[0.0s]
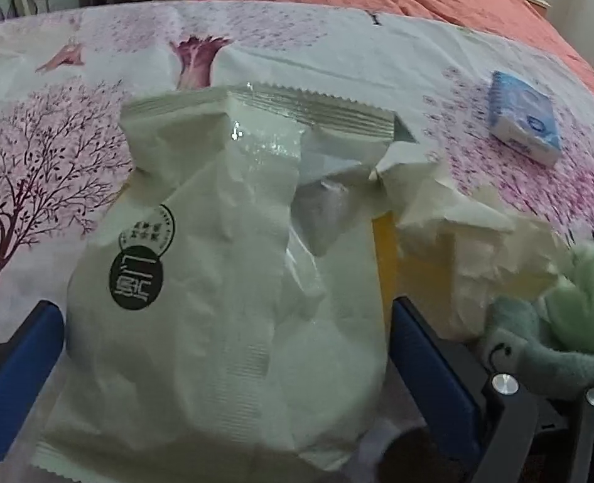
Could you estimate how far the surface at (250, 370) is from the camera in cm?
9.0
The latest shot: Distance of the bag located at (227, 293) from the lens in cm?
9.4
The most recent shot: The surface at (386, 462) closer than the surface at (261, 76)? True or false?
True.
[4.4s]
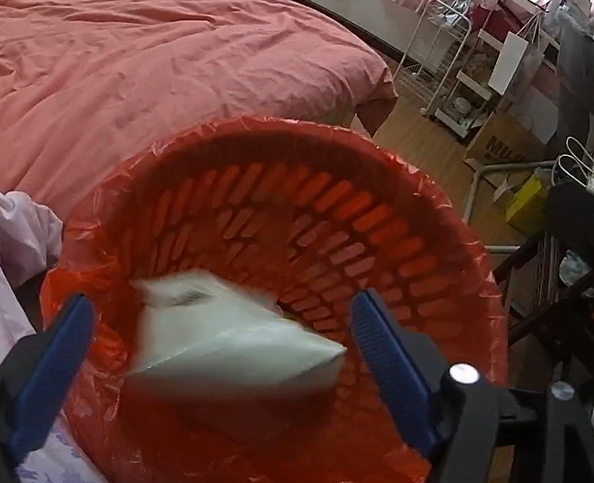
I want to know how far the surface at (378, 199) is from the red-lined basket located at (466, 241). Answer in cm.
7.7
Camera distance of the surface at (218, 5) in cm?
91.3
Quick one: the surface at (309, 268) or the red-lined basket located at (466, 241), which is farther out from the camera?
surface at (309, 268)
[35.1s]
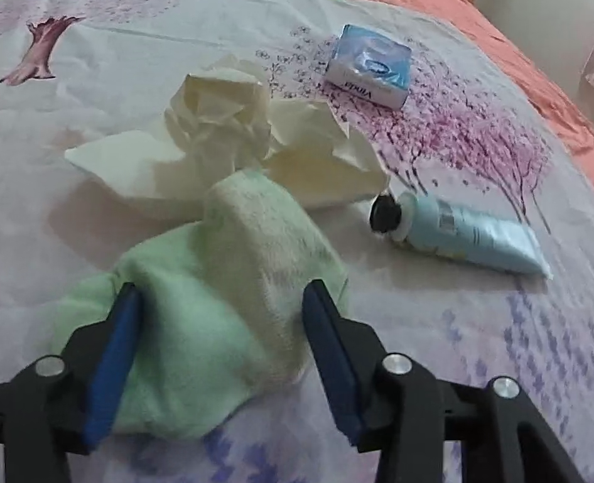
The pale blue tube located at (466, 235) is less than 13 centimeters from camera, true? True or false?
False.
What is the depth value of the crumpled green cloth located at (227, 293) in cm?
11.5
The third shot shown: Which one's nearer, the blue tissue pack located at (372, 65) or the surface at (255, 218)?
surface at (255, 218)
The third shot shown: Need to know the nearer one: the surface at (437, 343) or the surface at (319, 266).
surface at (319, 266)
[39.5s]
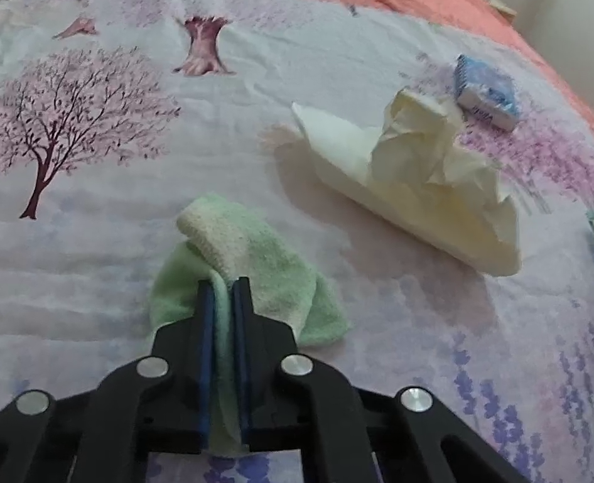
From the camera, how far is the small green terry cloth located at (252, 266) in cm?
12.5
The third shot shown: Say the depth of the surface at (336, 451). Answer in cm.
11.5
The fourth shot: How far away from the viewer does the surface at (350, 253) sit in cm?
16.2
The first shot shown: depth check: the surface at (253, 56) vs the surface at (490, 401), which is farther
surface at (253, 56)
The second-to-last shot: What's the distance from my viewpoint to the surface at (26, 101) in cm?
16.2
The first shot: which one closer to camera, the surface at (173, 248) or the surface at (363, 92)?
surface at (173, 248)
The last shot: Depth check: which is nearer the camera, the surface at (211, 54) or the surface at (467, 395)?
surface at (467, 395)
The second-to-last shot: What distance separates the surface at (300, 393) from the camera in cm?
12.3
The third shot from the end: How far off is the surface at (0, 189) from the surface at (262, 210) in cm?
37.5
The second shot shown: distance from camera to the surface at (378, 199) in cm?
29.7
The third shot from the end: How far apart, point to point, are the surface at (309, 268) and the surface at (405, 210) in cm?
12.3
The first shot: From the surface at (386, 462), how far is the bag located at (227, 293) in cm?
8.1
